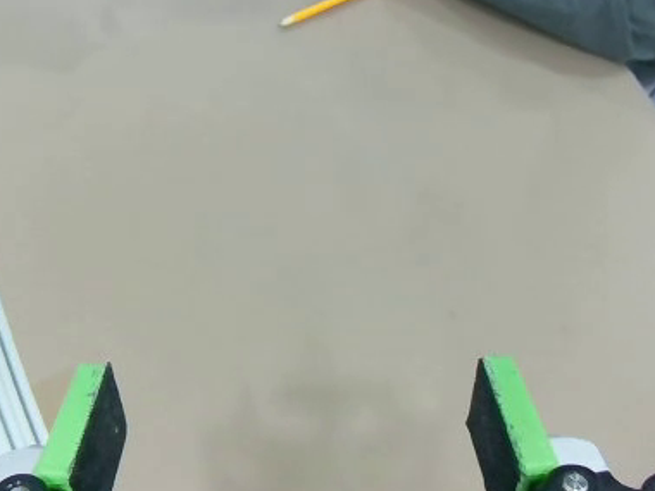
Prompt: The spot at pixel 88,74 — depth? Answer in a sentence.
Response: Relative to the camera, the spot at pixel 88,74 sits at a depth of 52.9 centimeters.

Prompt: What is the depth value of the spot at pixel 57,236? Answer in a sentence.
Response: The distance between the lens and the spot at pixel 57,236 is 48.4 centimeters.

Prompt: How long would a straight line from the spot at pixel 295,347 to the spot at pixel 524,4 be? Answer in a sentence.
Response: The real-world distance between the spot at pixel 295,347 and the spot at pixel 524,4 is approximately 34.9 centimeters.

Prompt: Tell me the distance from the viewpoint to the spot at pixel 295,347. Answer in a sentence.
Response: Measured from the camera, the spot at pixel 295,347 is 46.0 centimeters away.

